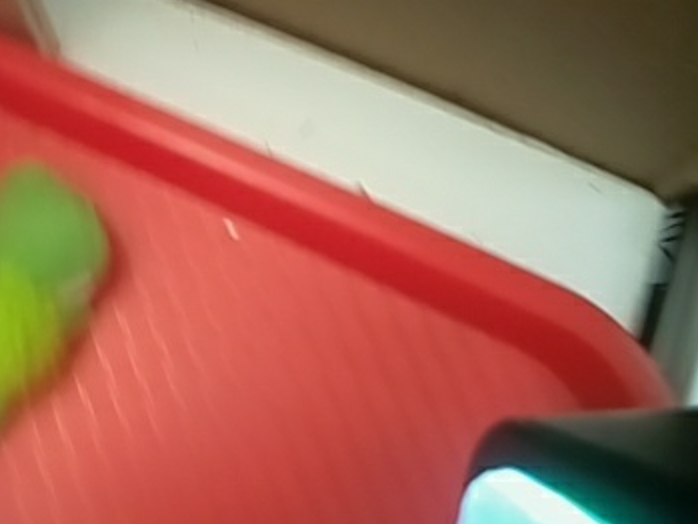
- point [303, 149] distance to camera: 9 inches.
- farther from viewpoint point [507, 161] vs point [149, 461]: Point [507, 161].
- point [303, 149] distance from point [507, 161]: 3 inches.
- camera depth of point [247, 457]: 8 inches.
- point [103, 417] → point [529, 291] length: 5 inches.
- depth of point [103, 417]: 7 inches.
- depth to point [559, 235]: 9 inches.
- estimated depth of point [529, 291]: 8 inches.
